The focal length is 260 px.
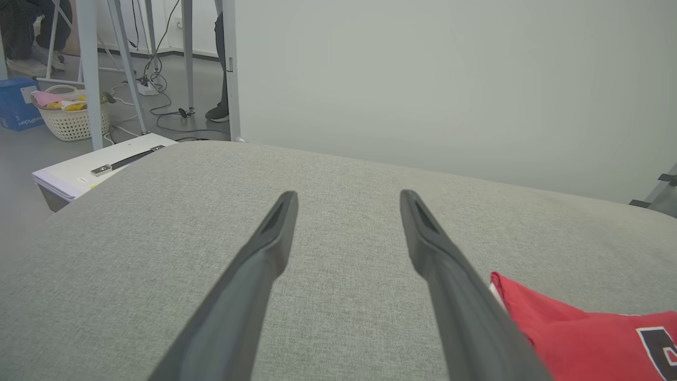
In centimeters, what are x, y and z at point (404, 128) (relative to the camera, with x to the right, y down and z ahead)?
(16.1, -12.7, 62.4)

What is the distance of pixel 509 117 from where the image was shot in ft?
1.896

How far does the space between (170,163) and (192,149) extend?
0.053 m

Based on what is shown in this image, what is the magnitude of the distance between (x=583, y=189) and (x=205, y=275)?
0.862 metres

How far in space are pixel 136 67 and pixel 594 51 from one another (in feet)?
8.447

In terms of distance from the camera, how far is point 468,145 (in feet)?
2.043

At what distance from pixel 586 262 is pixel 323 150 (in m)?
0.542

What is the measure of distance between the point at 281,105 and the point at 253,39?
0.500 feet

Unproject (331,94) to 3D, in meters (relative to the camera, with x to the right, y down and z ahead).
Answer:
(-0.016, -0.203, 0.604)

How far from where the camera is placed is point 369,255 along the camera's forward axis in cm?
25.3

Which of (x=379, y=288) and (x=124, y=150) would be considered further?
(x=124, y=150)

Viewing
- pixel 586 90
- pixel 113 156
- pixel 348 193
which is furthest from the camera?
pixel 113 156

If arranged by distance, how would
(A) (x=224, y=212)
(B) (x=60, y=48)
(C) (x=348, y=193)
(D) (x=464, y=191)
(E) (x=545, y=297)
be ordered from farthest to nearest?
1. (B) (x=60, y=48)
2. (D) (x=464, y=191)
3. (C) (x=348, y=193)
4. (A) (x=224, y=212)
5. (E) (x=545, y=297)

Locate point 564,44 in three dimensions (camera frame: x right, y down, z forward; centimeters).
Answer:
(44.9, -27.1, 49.1)

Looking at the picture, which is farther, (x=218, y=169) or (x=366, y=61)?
(x=366, y=61)

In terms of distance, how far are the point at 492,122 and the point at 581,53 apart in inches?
8.04

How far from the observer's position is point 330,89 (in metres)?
0.599

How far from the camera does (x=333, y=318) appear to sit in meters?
0.197

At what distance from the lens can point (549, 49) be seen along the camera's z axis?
0.499 meters

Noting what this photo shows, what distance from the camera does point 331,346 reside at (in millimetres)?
181

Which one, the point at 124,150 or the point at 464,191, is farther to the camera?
the point at 124,150

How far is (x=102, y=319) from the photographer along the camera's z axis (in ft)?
0.570

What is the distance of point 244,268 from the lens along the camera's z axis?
7.3 cm
